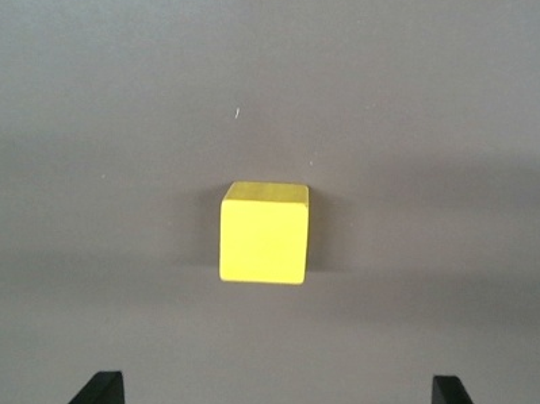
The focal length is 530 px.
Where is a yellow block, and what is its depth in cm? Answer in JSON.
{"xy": [264, 233], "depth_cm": 30.0}
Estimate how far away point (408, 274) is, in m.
0.36
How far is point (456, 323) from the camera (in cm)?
36.5
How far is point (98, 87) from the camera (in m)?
0.33
